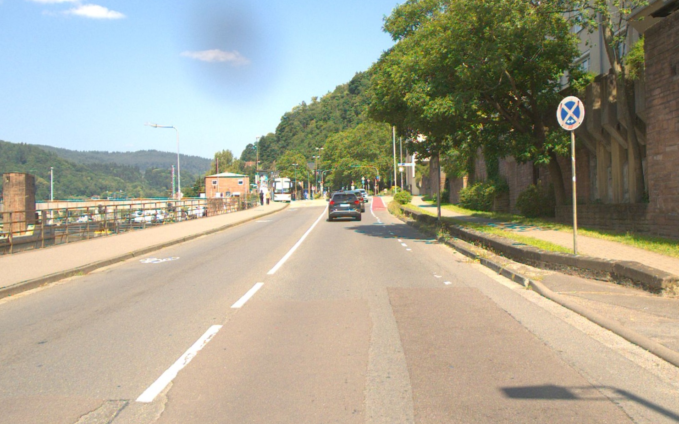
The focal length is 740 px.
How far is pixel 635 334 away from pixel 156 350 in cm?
501

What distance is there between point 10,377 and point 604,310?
6.81 meters

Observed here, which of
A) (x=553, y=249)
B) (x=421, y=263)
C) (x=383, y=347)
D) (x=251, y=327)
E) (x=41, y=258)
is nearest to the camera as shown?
(x=383, y=347)

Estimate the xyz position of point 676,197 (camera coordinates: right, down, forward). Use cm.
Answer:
(790, -34, 1710)

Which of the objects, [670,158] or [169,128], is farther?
[169,128]

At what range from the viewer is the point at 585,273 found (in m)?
12.4

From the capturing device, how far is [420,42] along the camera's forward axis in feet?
81.9

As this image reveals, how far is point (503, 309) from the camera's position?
9.79 meters

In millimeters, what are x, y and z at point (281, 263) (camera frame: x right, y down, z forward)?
(-1287, 1111, 16683)

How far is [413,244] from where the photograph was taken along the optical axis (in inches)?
870

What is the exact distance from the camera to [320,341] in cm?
785

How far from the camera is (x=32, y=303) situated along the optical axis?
11.9 meters

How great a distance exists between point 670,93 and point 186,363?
14.5m

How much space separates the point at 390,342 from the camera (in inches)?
304

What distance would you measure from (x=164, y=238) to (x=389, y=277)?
1513cm

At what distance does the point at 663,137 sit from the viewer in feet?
58.0

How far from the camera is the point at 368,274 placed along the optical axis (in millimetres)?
13950

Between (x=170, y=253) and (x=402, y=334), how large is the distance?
48.4ft

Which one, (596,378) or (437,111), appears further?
(437,111)

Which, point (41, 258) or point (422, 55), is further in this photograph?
point (422, 55)

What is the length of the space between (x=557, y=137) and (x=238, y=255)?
11.6m

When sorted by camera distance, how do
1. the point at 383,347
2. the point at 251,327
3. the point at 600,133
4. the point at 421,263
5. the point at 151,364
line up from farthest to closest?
1. the point at 600,133
2. the point at 421,263
3. the point at 251,327
4. the point at 383,347
5. the point at 151,364

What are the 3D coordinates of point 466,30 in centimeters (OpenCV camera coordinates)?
(387, -528, 2231)
